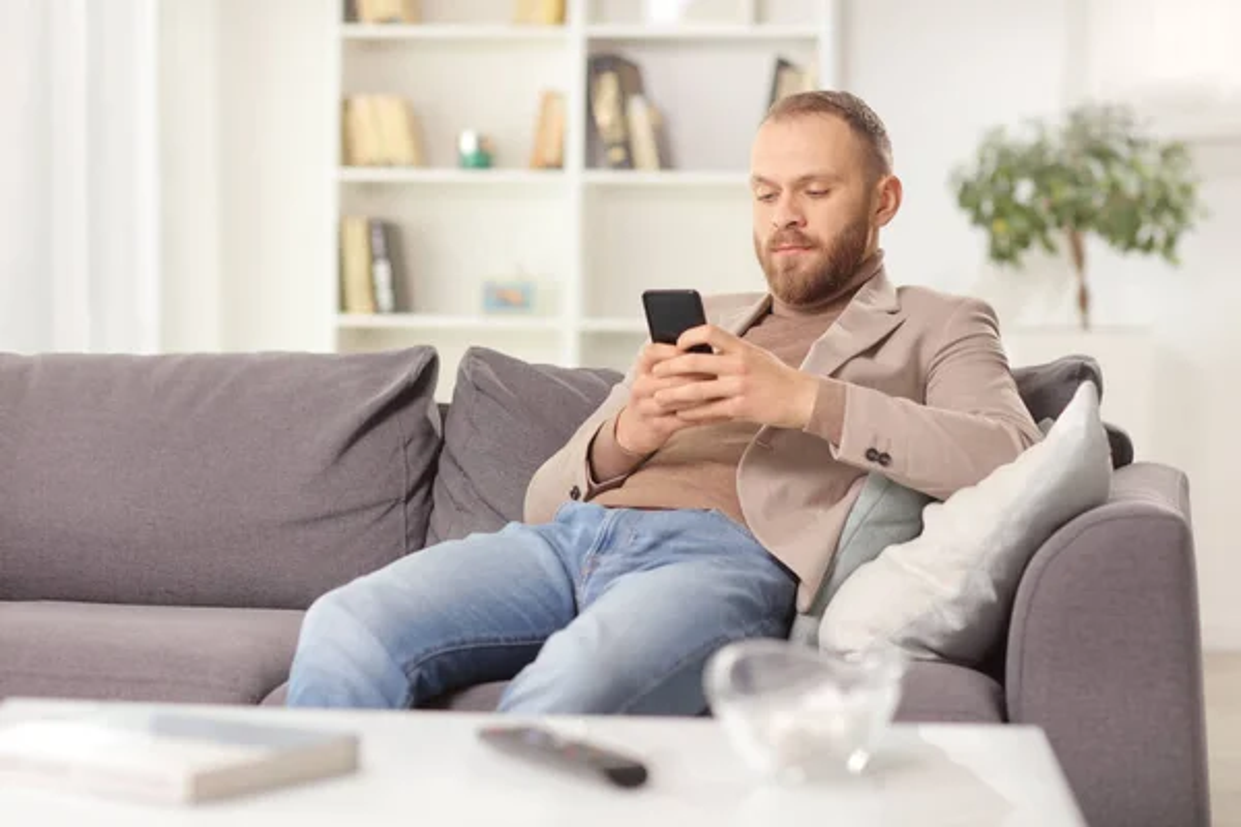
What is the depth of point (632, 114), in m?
5.059
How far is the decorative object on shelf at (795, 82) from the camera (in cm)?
500.4
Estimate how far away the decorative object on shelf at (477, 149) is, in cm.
513.7
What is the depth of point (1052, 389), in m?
2.555
